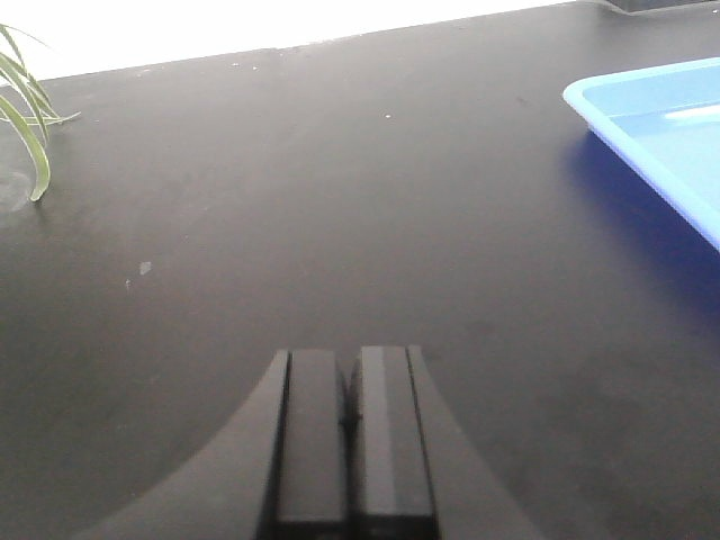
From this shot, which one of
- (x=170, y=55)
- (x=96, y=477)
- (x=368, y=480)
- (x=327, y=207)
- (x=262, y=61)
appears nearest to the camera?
(x=368, y=480)

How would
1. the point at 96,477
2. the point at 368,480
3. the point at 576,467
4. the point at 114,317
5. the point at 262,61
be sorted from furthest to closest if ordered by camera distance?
the point at 262,61
the point at 114,317
the point at 96,477
the point at 576,467
the point at 368,480

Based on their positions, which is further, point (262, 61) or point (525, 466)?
point (262, 61)

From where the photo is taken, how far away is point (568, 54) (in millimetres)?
600

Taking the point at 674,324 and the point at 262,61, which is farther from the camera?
the point at 262,61

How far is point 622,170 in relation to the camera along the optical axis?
1.310ft

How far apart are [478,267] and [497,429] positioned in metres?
0.114

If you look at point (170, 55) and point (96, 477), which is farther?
point (170, 55)

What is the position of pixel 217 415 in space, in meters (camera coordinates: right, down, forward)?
(-0.064, 0.082, 0.273)

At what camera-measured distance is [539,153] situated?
1.432 ft

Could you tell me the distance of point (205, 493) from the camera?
2.76 inches

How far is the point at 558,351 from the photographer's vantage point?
0.905 feet

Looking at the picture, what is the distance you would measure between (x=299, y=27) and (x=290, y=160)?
1.193 ft

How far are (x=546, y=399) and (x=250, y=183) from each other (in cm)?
29.7

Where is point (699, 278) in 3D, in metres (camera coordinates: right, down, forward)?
(0.191, 0.017, 0.304)

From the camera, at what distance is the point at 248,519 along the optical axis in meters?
0.065

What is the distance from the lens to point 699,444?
22.8cm

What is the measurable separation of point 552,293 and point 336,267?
13.0 cm

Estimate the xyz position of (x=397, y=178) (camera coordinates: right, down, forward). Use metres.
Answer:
(0.039, -0.055, 0.437)

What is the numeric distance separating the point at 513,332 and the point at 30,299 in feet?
1.009

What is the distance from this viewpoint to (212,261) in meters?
0.380

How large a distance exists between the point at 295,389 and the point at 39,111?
26.16 inches

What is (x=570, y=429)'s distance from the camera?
0.241m
